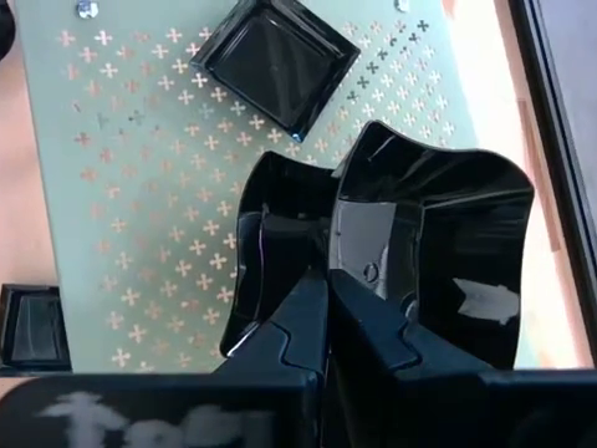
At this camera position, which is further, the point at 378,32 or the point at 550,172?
the point at 550,172

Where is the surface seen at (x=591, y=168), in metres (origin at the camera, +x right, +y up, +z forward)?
(1.198, 0.226, 1.651)

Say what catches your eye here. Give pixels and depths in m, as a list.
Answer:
- square plate (273, 56): 0.199 m
- light green perforated mat (124, 187): 0.180 m
- glossy black mini shaped plate (435, 237): 0.147 m

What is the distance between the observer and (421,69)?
0.236 m

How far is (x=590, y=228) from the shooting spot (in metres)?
0.437

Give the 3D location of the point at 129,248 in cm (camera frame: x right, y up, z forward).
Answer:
(-7.4, -1.1, 17.7)

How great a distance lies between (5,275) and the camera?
290mm

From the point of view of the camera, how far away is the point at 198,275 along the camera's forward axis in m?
0.184

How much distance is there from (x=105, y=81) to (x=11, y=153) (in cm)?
17.4

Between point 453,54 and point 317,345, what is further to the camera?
point 453,54

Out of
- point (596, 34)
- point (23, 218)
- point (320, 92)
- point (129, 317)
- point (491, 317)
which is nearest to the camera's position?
point (491, 317)

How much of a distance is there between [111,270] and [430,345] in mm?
147

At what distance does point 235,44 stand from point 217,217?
8.4cm

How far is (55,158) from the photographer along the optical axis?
0.173m

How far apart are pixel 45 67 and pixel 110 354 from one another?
12.8 centimetres

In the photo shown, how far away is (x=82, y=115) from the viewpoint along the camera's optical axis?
17.8cm

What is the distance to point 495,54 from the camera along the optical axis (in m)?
0.454

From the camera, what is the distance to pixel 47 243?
300 mm
